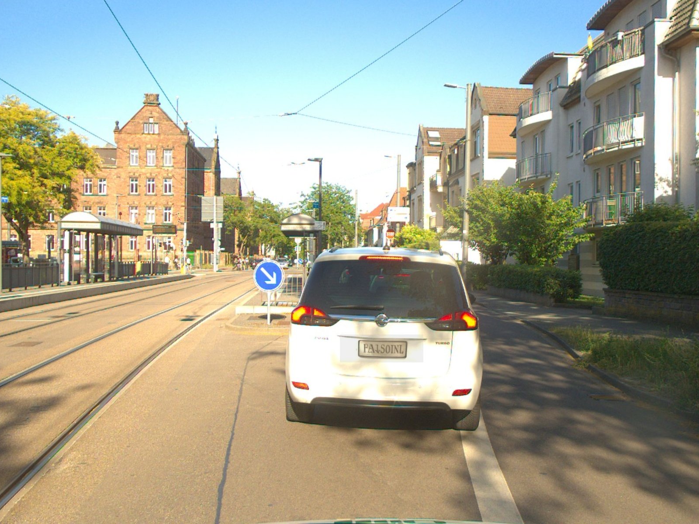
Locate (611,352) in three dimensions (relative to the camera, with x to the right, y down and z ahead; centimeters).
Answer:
(397, 130, 1066)

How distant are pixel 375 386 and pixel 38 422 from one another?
330cm

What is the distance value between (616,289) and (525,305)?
17.8ft

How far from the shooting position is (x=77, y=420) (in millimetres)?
6727

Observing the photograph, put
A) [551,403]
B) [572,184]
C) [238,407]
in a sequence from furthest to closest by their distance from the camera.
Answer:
[572,184] → [551,403] → [238,407]

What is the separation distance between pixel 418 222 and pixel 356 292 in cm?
6462

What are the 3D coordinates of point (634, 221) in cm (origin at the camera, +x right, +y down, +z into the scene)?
(789, -108, 1947)

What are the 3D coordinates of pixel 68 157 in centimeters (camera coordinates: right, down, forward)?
(-2273, -808, 5724)

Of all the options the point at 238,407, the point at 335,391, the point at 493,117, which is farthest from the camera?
the point at 493,117

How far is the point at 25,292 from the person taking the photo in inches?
982

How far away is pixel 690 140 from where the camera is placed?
23760 mm

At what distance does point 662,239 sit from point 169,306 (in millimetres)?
14616

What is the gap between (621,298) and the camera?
18.5 metres

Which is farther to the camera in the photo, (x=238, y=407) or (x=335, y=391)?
(x=238, y=407)

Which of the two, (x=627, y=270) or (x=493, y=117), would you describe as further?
(x=493, y=117)

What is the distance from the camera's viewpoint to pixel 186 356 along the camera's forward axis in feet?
36.8

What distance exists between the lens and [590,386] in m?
9.24

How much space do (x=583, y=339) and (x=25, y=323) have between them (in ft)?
41.0

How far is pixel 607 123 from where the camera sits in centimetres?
2891

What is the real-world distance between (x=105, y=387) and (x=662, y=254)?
41.7ft

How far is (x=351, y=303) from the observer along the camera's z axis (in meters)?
5.93

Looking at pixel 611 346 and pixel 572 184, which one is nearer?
pixel 611 346

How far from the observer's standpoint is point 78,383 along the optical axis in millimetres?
8701
